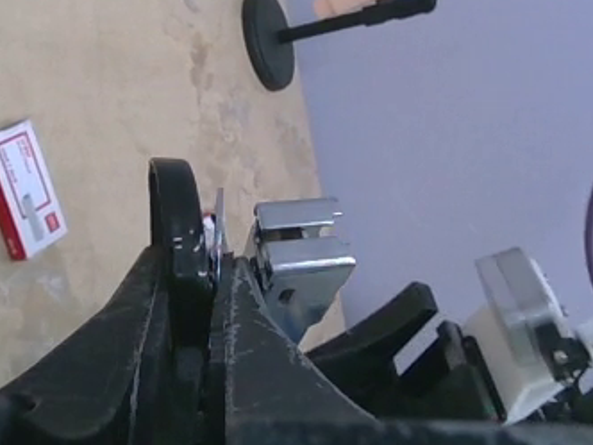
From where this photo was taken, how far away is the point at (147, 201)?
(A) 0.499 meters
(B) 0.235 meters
(A) 0.499 meters
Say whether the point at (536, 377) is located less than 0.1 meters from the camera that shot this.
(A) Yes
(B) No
(B) No
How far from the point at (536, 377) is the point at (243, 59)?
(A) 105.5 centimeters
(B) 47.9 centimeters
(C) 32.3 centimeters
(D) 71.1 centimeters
(B) 47.9 centimeters
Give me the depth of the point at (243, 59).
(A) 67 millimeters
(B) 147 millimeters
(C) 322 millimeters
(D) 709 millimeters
(D) 709 millimeters
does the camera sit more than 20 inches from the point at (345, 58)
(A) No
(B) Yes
(B) Yes
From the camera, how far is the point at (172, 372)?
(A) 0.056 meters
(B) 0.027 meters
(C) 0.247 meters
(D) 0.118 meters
(D) 0.118 meters
